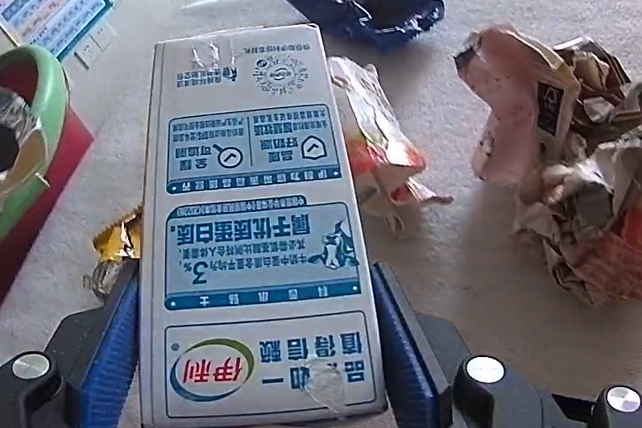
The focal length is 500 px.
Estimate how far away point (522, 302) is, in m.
0.161
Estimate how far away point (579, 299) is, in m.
0.151
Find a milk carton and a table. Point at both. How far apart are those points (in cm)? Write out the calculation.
Milk carton: at (256, 221), depth ≈ 10.9 cm
Table: at (604, 354), depth ≈ 13.3 cm
Difference across the image ≈ 13.6 cm
Depth difference = 13.3 − 10.9 = 2.4 cm
Total distance = √(difference across the image² + depth difference²) = √(13.6² + 2.4²) = 13.8 cm
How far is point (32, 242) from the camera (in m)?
0.328
